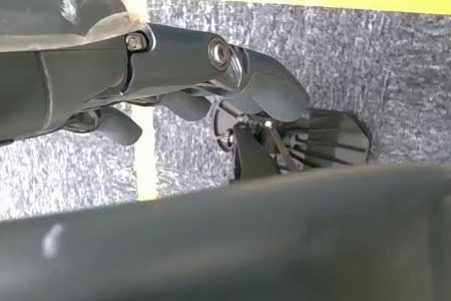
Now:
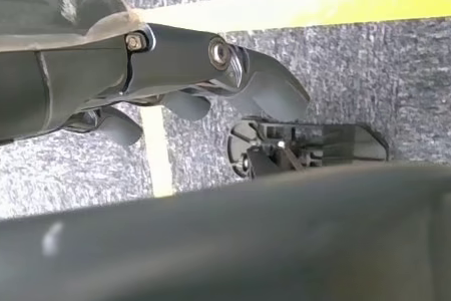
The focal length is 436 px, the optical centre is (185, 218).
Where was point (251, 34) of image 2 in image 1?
[250, 6]
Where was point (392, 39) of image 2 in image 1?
[389, 31]
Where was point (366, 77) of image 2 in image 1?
[359, 66]
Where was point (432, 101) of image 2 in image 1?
[419, 98]
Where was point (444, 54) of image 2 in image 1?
[438, 53]
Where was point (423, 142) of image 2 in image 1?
[405, 137]
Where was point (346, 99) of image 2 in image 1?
[337, 86]
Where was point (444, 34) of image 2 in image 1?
[441, 32]
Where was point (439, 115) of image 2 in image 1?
[424, 113]
